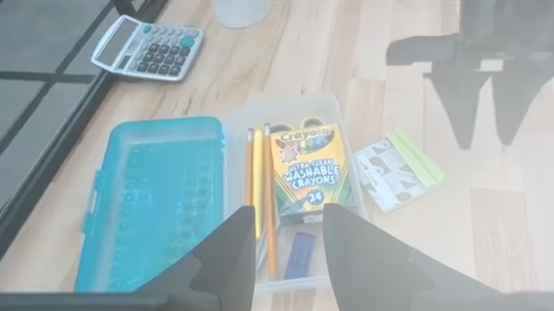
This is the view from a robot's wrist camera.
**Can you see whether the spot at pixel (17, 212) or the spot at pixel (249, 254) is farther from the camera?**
That's the spot at pixel (17, 212).

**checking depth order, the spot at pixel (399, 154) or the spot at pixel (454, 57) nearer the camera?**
The spot at pixel (454, 57) is nearer the lens.

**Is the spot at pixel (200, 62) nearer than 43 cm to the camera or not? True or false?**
false

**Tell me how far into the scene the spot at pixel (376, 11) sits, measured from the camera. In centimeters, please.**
57.2 cm.

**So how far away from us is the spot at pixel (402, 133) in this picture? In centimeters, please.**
About 41.8 cm.

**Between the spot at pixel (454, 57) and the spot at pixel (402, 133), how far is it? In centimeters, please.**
About 12.1 cm.

